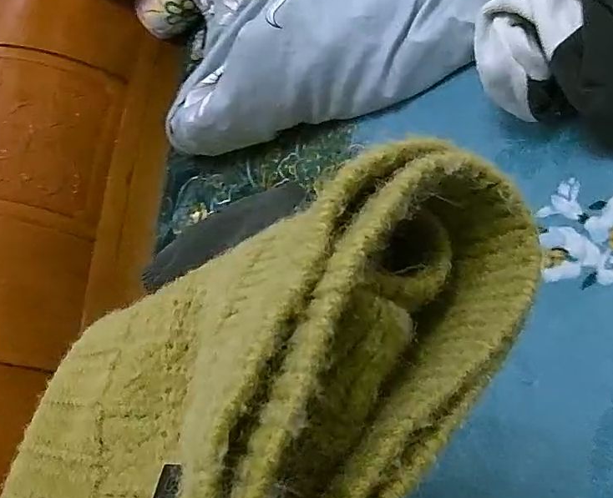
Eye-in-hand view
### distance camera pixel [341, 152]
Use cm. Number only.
66.8

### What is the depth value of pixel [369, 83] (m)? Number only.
0.590

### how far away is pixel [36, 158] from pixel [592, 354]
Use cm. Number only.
97.9

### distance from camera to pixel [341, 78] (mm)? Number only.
599

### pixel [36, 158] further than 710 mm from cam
yes

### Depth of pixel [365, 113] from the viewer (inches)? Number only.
25.5

